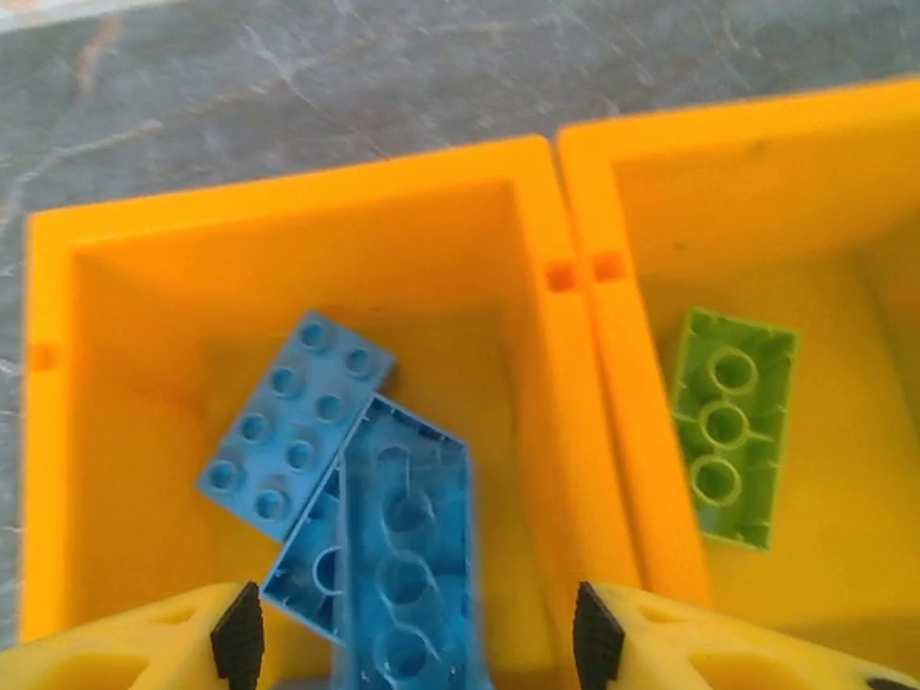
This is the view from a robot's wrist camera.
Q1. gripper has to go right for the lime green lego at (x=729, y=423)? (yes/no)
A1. yes

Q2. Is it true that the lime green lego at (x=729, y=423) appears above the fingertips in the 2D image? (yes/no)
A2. Yes.

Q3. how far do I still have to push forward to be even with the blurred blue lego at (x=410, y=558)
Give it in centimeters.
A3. That'd be 4.7cm.

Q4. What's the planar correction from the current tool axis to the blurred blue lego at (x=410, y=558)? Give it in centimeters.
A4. Shift 0.2cm left and 3.2cm down.

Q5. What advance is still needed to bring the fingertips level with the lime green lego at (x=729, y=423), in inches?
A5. Looks like 3.3in.

